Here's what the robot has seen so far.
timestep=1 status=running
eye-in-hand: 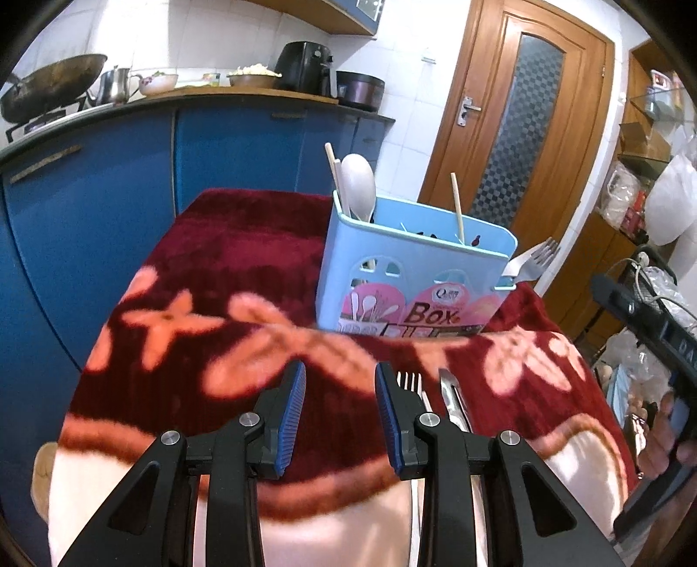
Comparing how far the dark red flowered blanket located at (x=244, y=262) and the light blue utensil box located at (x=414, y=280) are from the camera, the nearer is the light blue utensil box.
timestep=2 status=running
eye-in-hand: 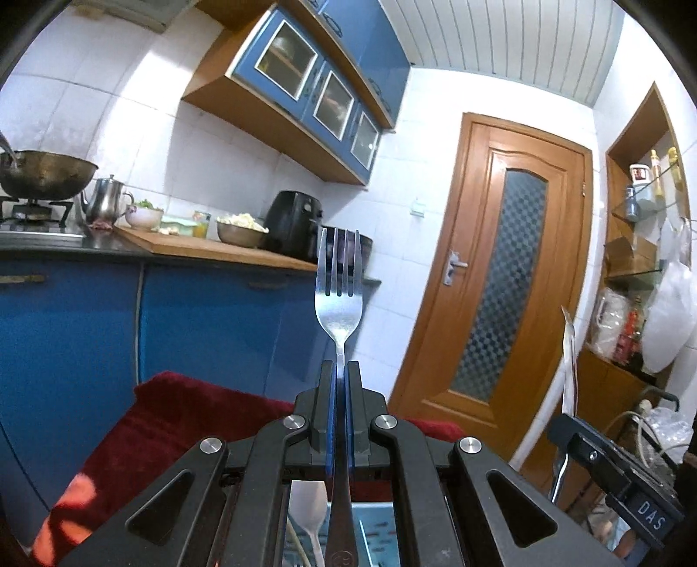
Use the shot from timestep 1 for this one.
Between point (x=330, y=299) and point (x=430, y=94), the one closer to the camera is point (x=330, y=299).
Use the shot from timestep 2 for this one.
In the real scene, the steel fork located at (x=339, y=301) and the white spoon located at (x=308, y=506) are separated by 0.129 m, point to point.
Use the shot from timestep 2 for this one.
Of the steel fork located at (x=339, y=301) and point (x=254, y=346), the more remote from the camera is point (x=254, y=346).
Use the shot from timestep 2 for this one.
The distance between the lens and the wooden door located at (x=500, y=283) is 1.221 m.
